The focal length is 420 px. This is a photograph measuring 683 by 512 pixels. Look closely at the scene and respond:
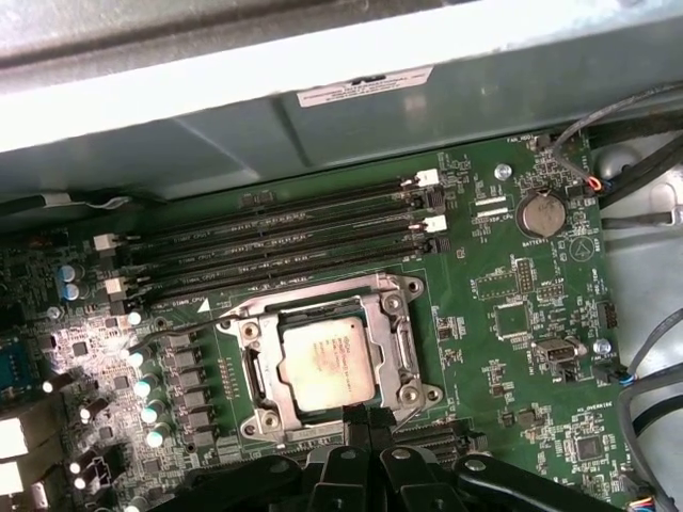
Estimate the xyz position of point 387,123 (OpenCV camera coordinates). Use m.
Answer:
(0.015, -0.045, 0.135)

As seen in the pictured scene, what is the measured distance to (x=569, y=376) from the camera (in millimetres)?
203

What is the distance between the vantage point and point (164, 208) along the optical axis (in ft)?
0.665

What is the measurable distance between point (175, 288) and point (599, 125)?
0.757 feet

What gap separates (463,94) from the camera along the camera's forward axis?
0.117 meters

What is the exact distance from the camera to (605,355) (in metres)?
0.210

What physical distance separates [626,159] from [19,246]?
0.309 m

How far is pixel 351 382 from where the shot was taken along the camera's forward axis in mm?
203

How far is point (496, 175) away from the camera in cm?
20.2

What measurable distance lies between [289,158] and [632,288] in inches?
7.57

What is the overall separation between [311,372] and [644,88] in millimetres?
181

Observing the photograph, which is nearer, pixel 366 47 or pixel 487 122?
pixel 366 47

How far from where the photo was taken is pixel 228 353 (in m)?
0.209

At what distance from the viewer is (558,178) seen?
203mm

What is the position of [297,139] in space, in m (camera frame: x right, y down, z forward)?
(-0.014, -0.038, 0.131)

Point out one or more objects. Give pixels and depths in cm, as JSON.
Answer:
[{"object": "cpu", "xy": [329, 364], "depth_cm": 20.2}]

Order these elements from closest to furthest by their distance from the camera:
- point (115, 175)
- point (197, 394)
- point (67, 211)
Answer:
point (115, 175)
point (67, 211)
point (197, 394)
